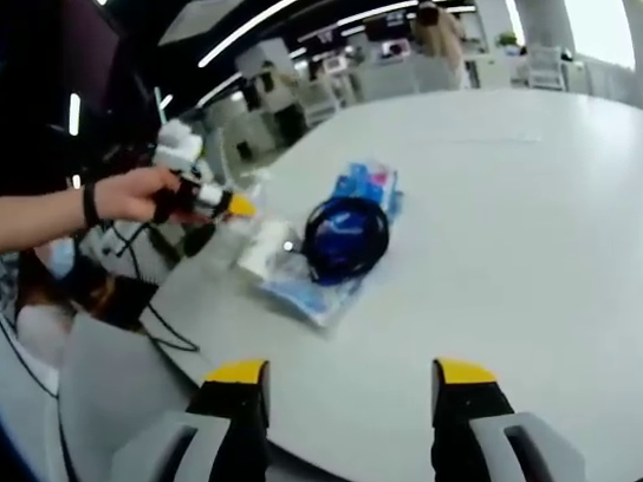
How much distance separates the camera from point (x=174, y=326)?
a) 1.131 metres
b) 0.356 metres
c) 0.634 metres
b
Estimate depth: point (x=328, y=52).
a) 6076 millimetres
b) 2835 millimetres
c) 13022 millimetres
b
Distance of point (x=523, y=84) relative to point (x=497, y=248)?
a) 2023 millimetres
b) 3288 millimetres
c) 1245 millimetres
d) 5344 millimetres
b
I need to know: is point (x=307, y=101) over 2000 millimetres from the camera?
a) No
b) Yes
b
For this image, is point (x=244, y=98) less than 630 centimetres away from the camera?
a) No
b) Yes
b
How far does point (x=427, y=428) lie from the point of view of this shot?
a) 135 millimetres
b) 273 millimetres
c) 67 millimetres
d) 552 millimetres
a
